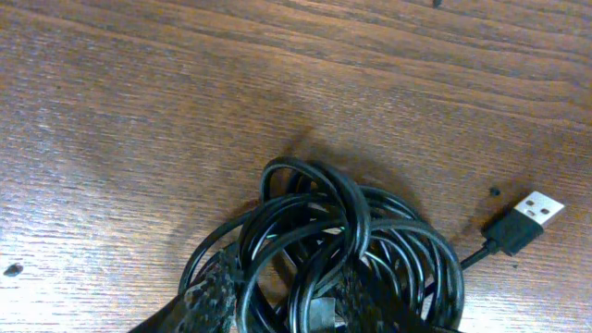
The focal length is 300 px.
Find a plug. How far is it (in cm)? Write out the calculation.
Position in the image: (514, 230)
Opposite edges: (489, 250), (552, 200)
Size in pixels = √((552 - 489)² + (250 - 200)²) = 80 px
True size ≈ 3.3 cm
Depth = focal length · true size / size in pixels = 300 · 3.3 / 80 = 12.4 cm
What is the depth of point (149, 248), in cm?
11.4
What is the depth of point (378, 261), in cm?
11.4
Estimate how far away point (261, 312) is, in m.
0.106
